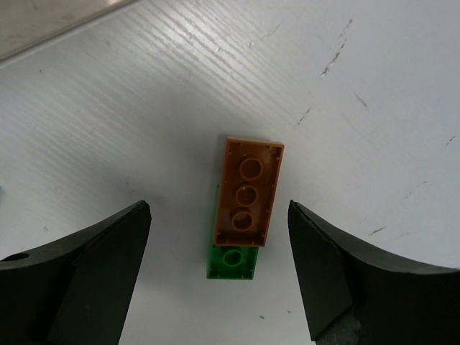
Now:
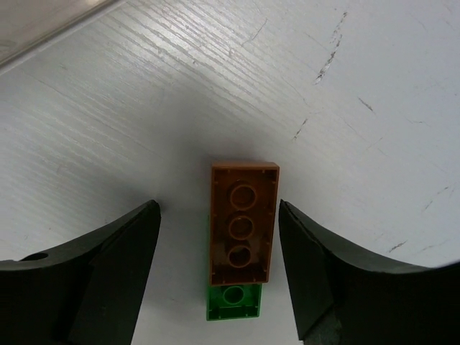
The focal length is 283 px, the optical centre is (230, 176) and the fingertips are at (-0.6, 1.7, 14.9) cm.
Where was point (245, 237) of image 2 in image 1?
[249, 204]
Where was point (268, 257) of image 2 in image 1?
[267, 223]
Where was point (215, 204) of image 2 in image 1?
[227, 173]
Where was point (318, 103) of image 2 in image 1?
[320, 96]
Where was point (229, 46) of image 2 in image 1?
[250, 38]
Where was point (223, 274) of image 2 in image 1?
[226, 236]
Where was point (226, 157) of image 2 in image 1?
[237, 134]
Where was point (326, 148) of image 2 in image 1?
[324, 136]
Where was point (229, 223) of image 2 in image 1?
[236, 191]
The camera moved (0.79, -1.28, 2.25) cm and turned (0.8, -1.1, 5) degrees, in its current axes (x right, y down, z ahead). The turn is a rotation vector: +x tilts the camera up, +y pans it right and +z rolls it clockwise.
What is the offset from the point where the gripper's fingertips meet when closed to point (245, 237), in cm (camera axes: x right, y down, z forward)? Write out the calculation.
In image 1: (249, 204)
Lens distortion: small
Corrected for the turn = (249, 204) rotated by (-0.8, 1.1, -5) degrees = (257, 206)
Disparity in y = 206 − 237 = -31 px
Pixels from centre = 206 − 176 = 30 px
Depth = (focal length × move down − pixels from centre × move ahead) ÷ disparity = (283 × (-1.28) − 30 × 2.25) ÷ (-31) = (-362.24 − 67.5) ÷ (-31) = -429.74 ÷ (-31) = 13.9 cm
Right of the camera = (x − centre x) × depth ÷ focal length = (245 − 230) × 13.9 ÷ 283 = 0.7 cm
Down from the camera = (y − centre y) × depth ÷ focal length = (237 − 176) × 13.9 ÷ 283 = 3.0 cm
Offset = (right, down, depth) − fingertips = (0.7, 3.0, 13.9) − (-0.6, 1.7, 14.9) = (1.3, 1.3, -1.0) cm
Between the fingers? yes
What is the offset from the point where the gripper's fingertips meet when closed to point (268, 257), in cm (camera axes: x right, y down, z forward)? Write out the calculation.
In image 1: (267, 223)
Lens distortion: small
Corrected for the turn = (267, 223) rotated by (-0.8, 1.1, -5) degrees = (277, 224)
Disparity in y = 224 − 257 = -33 px
Pixels from centre = 224 − 176 = 48 px
Depth = (focal length × move down − pixels from centre × move ahead) ÷ disparity = (283 × (-1.28) − 48 × 2.25) ÷ (-33) = (-362.24 − 108) ÷ (-33) = -470.24 ÷ (-33) = 14.2 cm
Right of the camera = (x − centre x) × depth ÷ focal length = (268 − 230) × 14.2 ÷ 283 = 1.9 cm
Down from the camera = (y − centre y) × depth ÷ focal length = (257 − 176) × 14.2 ÷ 283 = 4.1 cm
Offset = (right, down, depth) − fingertips = (1.9, 4.1, 14.2) − (-0.6, 1.7, 14.9) = (2.5, 2.4, -0.7) cm
Between the fingers? maybe
